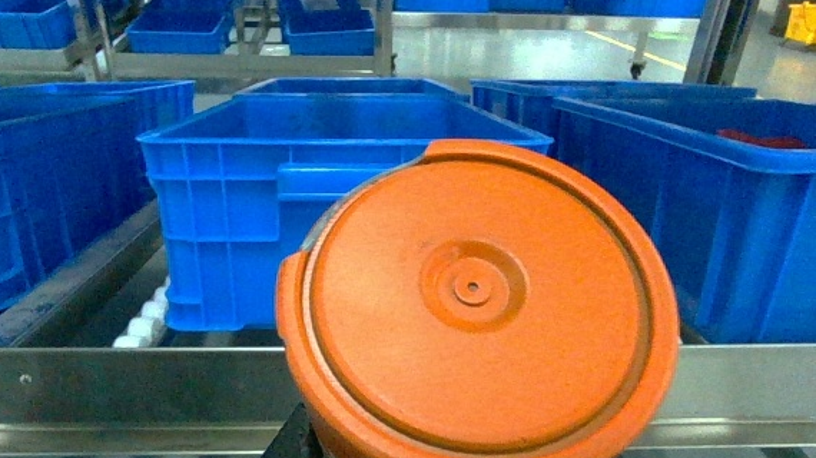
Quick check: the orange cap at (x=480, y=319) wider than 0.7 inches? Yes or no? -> yes
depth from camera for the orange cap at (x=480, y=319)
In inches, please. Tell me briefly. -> I'd say 2.5 inches.
